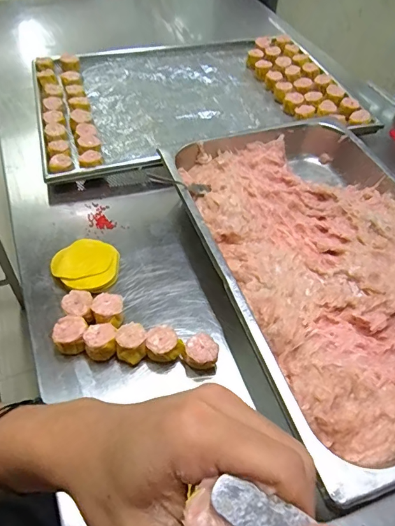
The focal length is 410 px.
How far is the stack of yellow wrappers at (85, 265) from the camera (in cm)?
55.5
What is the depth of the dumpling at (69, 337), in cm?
47.8
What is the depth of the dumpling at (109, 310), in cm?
49.8
